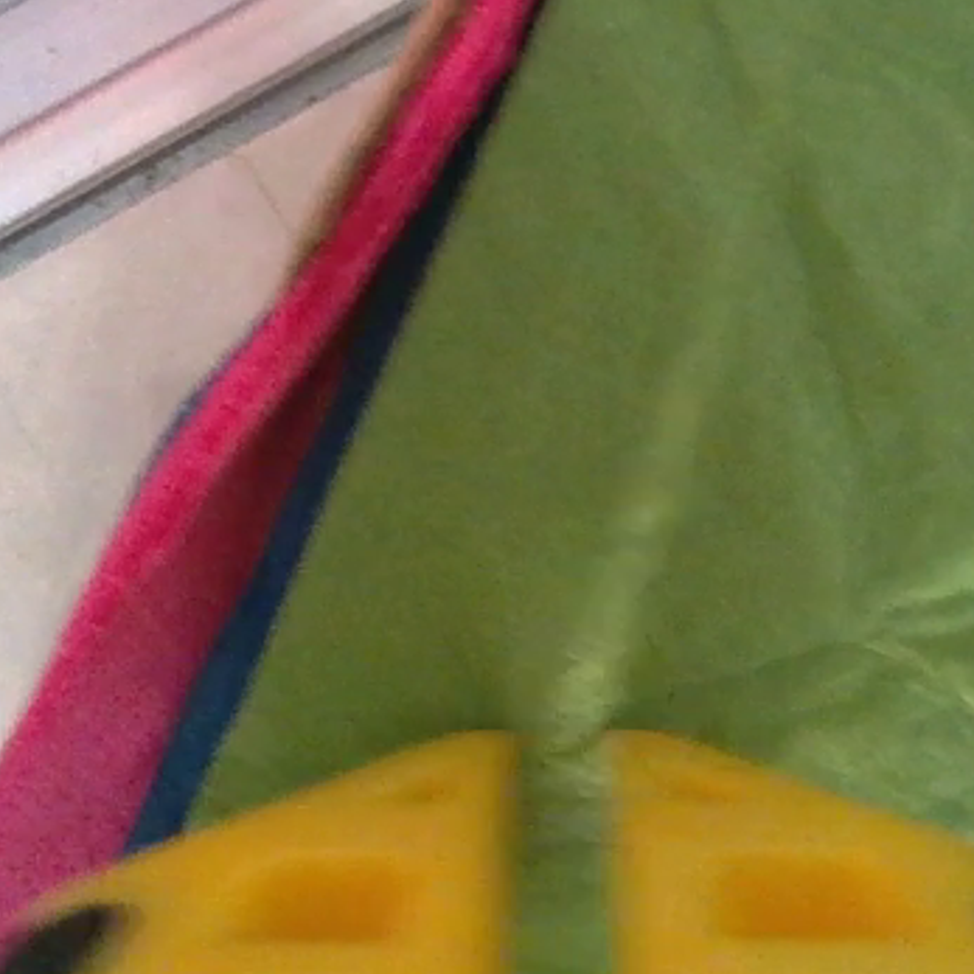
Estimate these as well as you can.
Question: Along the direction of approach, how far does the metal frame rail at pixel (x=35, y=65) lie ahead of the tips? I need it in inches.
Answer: 3.7 inches

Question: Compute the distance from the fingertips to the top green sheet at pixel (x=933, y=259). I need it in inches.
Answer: 2.1 inches

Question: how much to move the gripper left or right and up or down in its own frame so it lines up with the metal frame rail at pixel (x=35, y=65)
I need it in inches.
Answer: 3.0 inches left and 1.7 inches up

